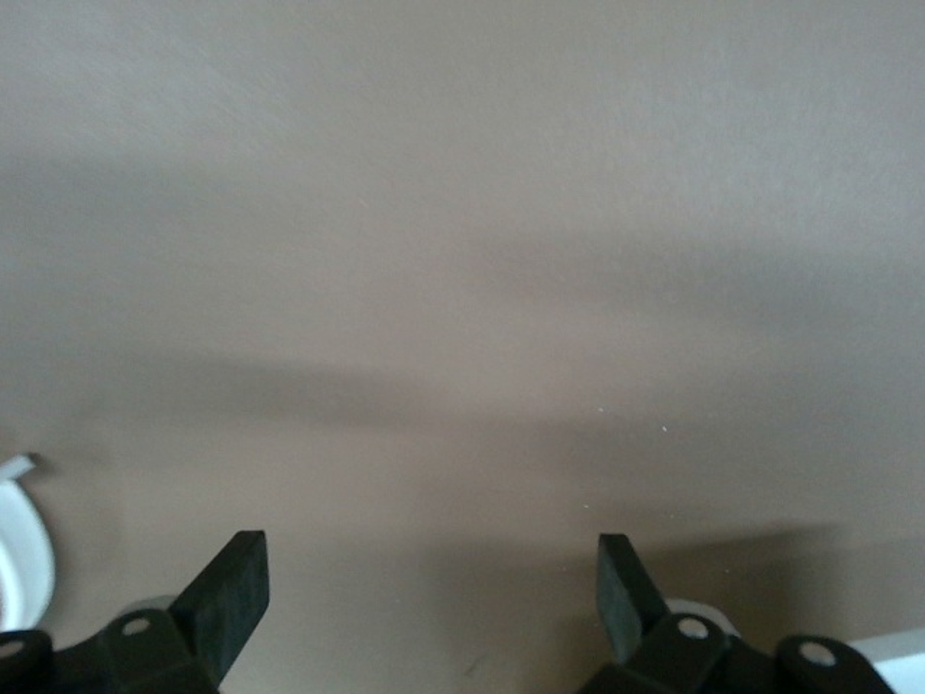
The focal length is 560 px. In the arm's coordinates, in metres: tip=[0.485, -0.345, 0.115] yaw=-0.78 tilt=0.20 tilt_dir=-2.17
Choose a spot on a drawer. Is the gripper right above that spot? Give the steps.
Drawer: pixel (429, 593)
Spot straight below the gripper: (437, 408)
Error right in the picture ≈ -0.008 m
Error up in the picture ≈ -0.115 m
Picture right, in the arm's axes = (cos(yaw), sin(yaw)) = (cos(-0.78), sin(-0.78)) = (0.711, -0.703)
Picture up, in the arm's axes = (-sin(yaw), cos(yaw)) = (0.703, 0.711)
Move = error right * picture right + error up * picture up = -0.008 * (0.711, -0.703) + (-0.115) * (0.703, 0.711) = (-0.087, -0.076) m
Goal = tip + move = (0.485, -0.345) + (-0.087, -0.076) = (0.398, -0.421) m
Length of the move = sqrt((-0.087)^2 + (-0.076)^2) = 0.116 m
Lined up (within 0.02 m)? 0.116 >= 0.02, so no
